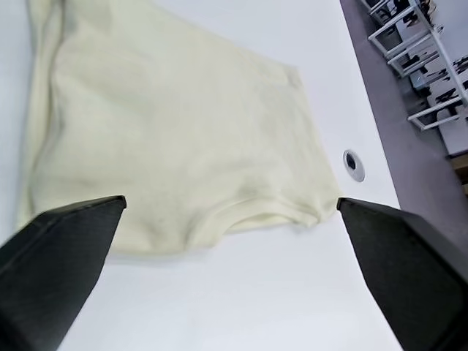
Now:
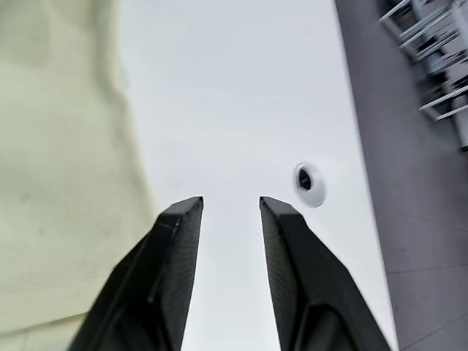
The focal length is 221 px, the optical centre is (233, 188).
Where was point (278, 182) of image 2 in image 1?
[335, 162]
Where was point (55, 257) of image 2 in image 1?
[238, 191]
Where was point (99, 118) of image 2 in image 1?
[241, 110]
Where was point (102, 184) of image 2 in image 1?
[249, 151]
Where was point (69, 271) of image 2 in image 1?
[245, 200]
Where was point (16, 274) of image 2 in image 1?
[224, 197]
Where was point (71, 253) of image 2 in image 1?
[244, 190]
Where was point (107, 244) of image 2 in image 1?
[258, 188]
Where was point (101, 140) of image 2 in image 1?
[244, 124]
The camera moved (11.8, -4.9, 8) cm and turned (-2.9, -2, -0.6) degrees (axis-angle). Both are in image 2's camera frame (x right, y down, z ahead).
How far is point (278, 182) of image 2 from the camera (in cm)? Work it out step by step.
Match in image 1: (335, 162)
Lens distortion: small
Corrected for the turn = (335, 162) rotated by (2.9, 2, 0.6) degrees = (346, 151)
Disparity in x = 346 − 278 = 68 px
Pixels from centre = 346 − 233 = 113 px
Depth = (focal length × move right − pixels from centre × move ahead) / disparity = (221 × 11.8 − 113 × 8) / 68 = (2607.8 − 904) / 68 = 1703.8 / 68 = 25.1 cm
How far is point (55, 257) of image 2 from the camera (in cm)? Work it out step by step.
Match in image 1: (238, 191)
Lens distortion: small
Corrected for the turn = (238, 191) rotated by (2.9, 2, 0.6) degrees = (246, 180)
Disparity in x = 246 − 55 = 191 px
Pixels from centre = 246 − 233 = 13 px
Depth = (focal length × move right − pixels from centre × move ahead) / disparity = (221 × 11.8 − 13 × 8) / 191 = (2607.8 − 104) / 191 = 2503.8 / 191 = 13.1 cm
